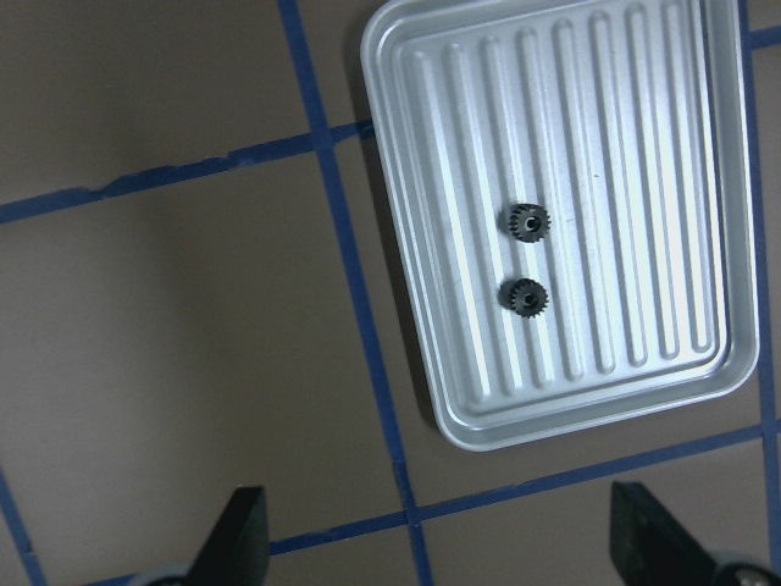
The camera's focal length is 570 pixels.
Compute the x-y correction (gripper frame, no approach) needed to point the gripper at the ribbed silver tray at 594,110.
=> Go 100 mm right and 141 mm up.
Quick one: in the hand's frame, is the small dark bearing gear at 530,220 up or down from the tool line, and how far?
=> Go 80 mm up.
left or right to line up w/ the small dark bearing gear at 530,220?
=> My answer: right.
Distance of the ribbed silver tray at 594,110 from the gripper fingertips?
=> The ribbed silver tray at 594,110 is 245 mm away.
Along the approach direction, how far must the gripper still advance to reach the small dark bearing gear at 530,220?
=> Estimated 175 mm.
